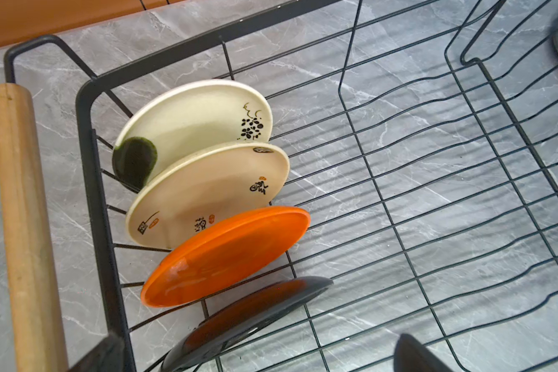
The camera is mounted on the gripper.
the light wooden handle @ (40,348) lateral displacement = Left: 9.5 centimetres.
the black plate @ (266,305) lateral displacement = Right: 0.7 centimetres.
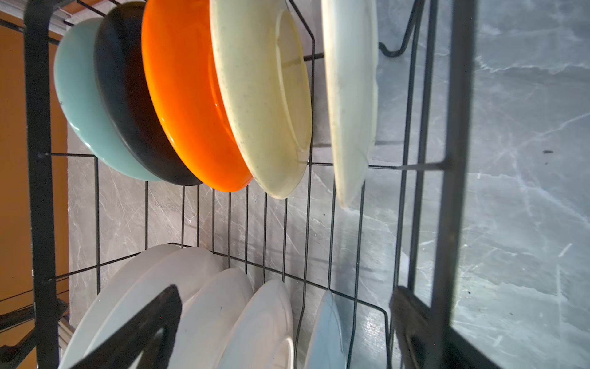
the orange plate @ (177,49) lateral displacement = Left: 5.9 centimetres.
